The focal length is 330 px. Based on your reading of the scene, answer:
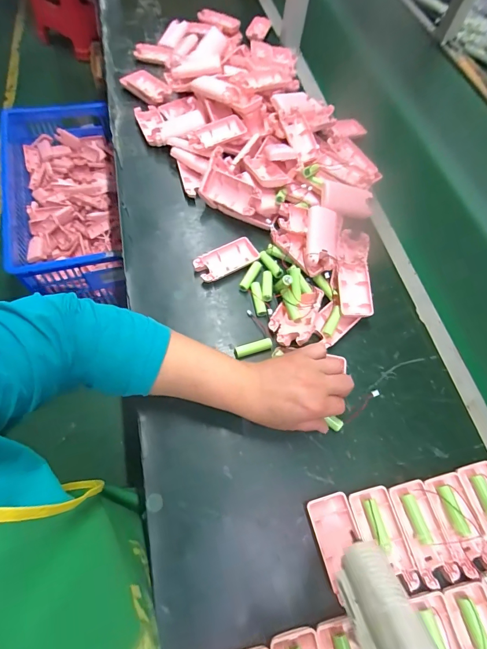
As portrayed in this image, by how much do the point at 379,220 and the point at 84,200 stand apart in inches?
38.24

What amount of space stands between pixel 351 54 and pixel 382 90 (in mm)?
143

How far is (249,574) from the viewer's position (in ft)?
1.111

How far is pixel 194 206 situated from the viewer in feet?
1.805

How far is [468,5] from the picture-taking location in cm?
78.2

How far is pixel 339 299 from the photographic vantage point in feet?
1.530

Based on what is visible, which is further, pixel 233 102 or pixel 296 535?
pixel 233 102

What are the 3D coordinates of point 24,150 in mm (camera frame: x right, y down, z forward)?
(-774, -616, 1180)

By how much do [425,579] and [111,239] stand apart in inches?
44.55

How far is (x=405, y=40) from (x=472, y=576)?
4.022 ft

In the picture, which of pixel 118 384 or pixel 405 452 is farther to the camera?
pixel 405 452

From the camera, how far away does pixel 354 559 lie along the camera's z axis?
0.289 meters

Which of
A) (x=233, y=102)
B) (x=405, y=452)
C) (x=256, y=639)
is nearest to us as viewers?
(x=256, y=639)

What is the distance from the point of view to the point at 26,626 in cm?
18.3

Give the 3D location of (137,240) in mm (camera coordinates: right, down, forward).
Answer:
(-165, -131, 518)

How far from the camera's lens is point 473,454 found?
1.342 feet

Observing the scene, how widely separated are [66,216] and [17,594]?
1.135m

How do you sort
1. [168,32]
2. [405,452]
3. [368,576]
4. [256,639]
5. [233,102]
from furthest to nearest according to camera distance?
[168,32] > [233,102] > [405,452] > [256,639] > [368,576]

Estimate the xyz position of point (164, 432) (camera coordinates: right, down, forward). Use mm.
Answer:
(-92, 126, 390)

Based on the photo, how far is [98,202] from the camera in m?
1.105

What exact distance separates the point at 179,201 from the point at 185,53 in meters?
0.338

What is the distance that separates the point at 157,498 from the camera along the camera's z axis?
1.185ft

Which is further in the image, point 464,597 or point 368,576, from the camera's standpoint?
point 464,597
